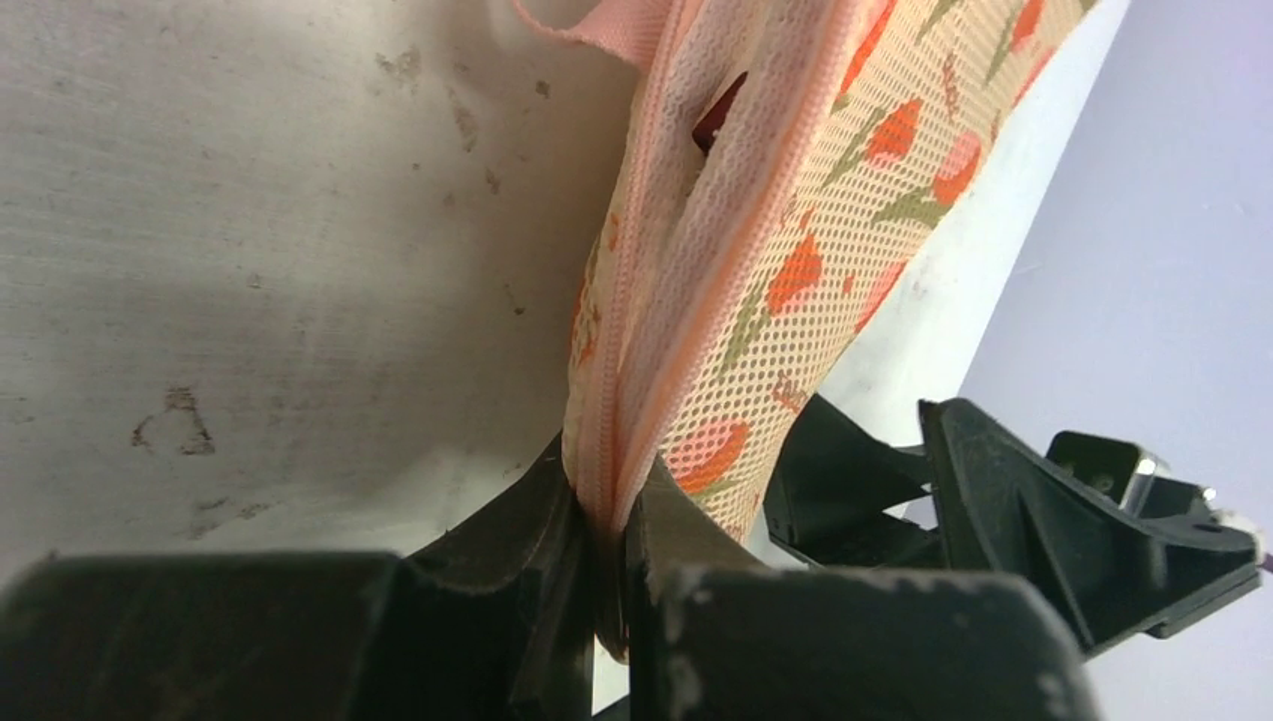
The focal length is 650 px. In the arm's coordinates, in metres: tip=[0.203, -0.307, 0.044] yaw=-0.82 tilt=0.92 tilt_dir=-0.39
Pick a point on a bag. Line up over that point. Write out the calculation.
Bag: at (761, 236)
Where the gripper would land: (518, 392)
Offset right in the image ≈ -0.002 m
Offset up in the image ≈ 0.058 m
Image right, in the arm's axes = (cos(yaw), sin(yaw)) = (cos(-0.82), sin(-0.82)) = (0.682, -0.731)
Image up, in the arm's axes = (-sin(yaw), cos(yaw)) = (0.731, 0.682)
Move = offset right · image right + offset up · image up = -0.002 · (0.682, -0.731) + 0.058 · (0.731, 0.682) = (0.041, 0.041) m
New position = tip + move = (0.203, -0.307) + (0.041, 0.041) = (0.244, -0.266) m
Length of the move = √(0.041² + 0.041²) = 0.058 m
Lined up to begin with (within 0.02 m)? 0.058 ≥ 0.02, so no
